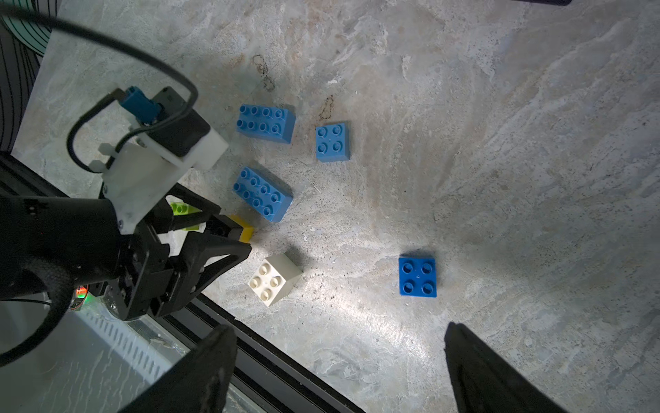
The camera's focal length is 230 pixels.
[request] How wide do my fingers need to spread to hold the long blue brick seen at [262, 194] (centimetres)?
[reply] 3.3 cm.
[request] the depth at the square blue brick seen at [333, 149] (centimetres)?
[reply] 23.5 cm.
[request] How far is the square blue brick seen at [333, 149] from the long blue brick seen at [262, 194] (centimetres)?
[reply] 9.0 cm.
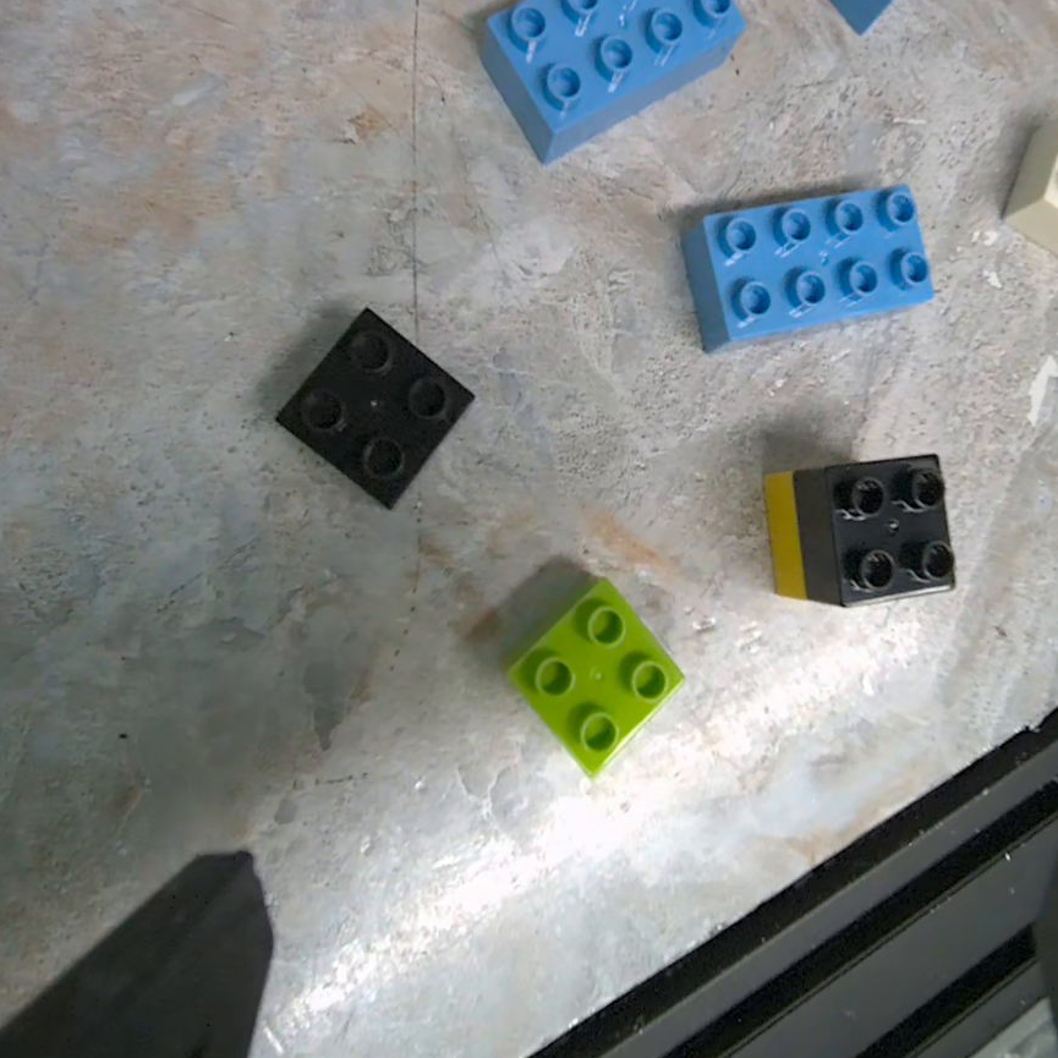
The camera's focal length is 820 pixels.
[request] How wide do my fingers need to spread to hold the lime green brick seen at [595, 676] (centimetres)?
[reply] 3.1 cm.
[request] the depth at the long blue brick seen at [610, 39] (centimetres)?
[reply] 20.8 cm.
[request] How far is the long blue brick seen at [610, 39] from the lime green brick seen at [595, 676] (centimetres)?
[reply] 14.7 cm.
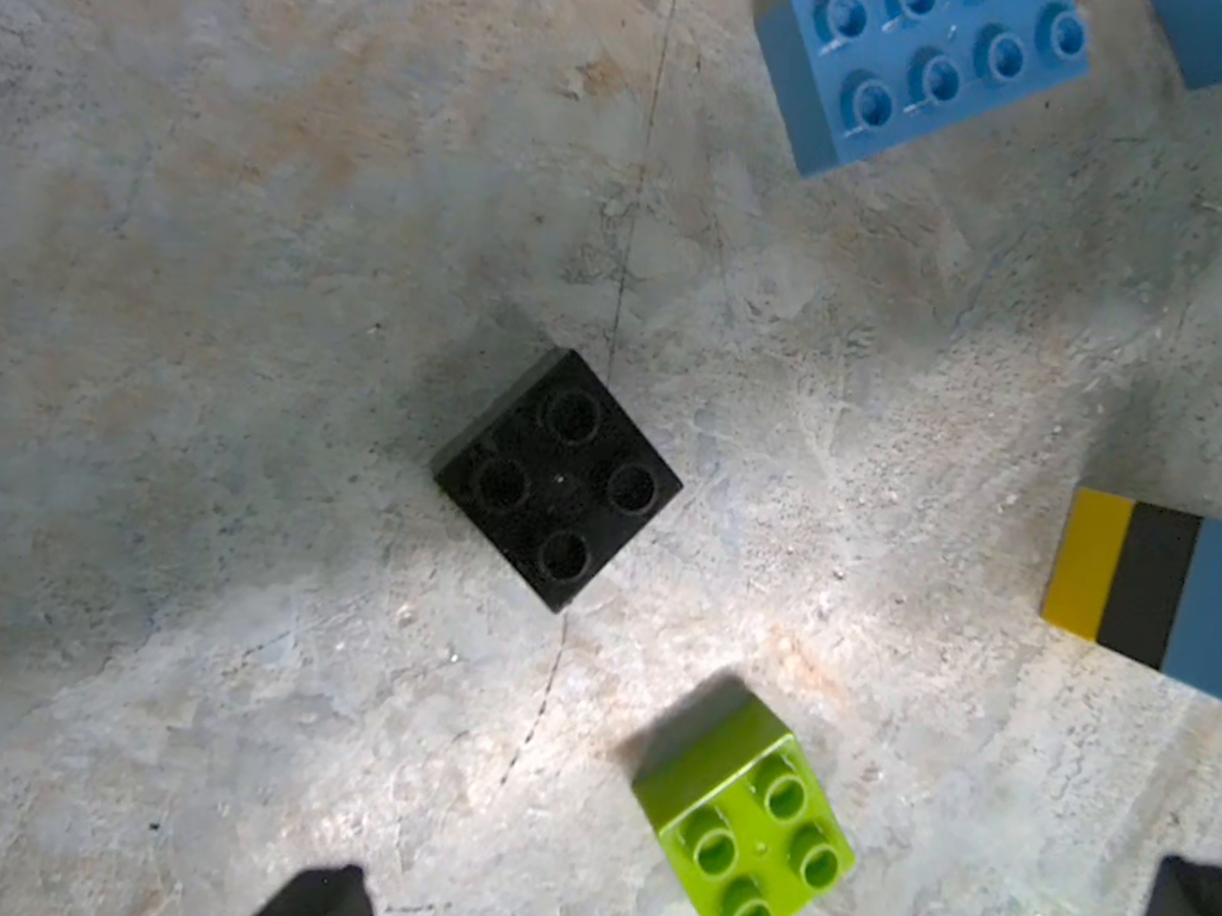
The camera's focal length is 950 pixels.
[request] How wide do my fingers need to spread to hold the small black square brick seen at [550, 473] (centimetres)?
[reply] 3.1 cm.
[request] the depth at the black lego brick seen at [1167, 530] (centimetres)?
[reply] 20.5 cm.
[request] How far is the long blue brick seen at [943, 34] from the black lego brick seen at [1167, 530] (centimetres)?
[reply] 11.0 cm.
